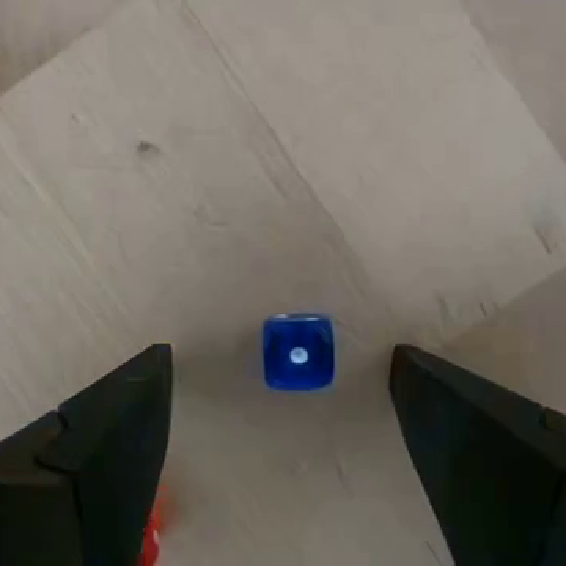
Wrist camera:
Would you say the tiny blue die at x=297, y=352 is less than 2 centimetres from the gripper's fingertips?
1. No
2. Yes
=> 2
